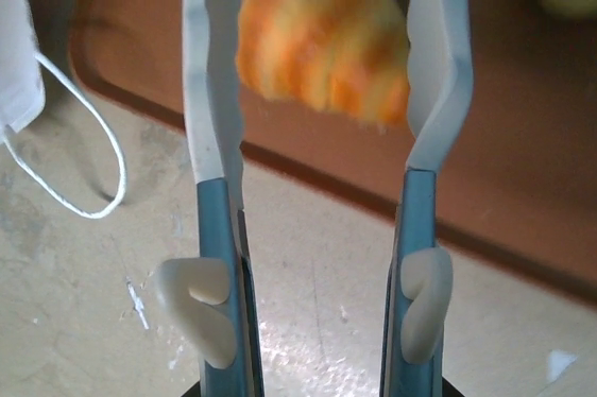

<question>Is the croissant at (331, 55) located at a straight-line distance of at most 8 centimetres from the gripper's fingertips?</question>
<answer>no</answer>
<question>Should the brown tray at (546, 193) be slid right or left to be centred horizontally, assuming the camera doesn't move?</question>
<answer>left</answer>
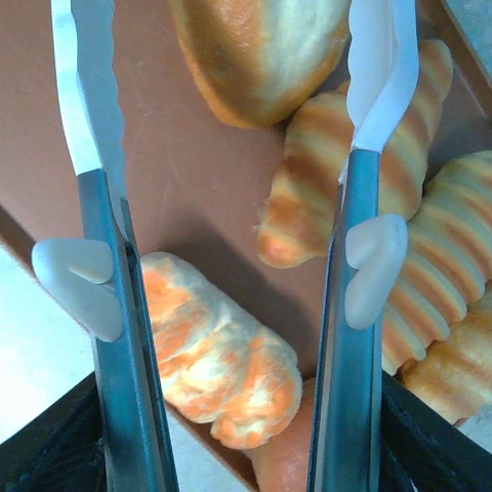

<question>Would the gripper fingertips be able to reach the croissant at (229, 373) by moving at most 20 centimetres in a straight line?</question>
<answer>yes</answer>
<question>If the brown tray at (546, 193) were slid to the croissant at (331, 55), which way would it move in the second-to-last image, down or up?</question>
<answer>up</answer>
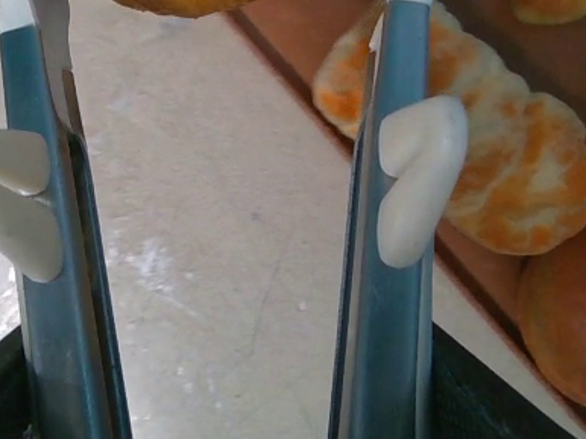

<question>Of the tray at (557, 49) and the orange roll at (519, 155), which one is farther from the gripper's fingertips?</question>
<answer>the tray</answer>
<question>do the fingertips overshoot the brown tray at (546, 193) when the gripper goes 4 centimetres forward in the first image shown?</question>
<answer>no</answer>
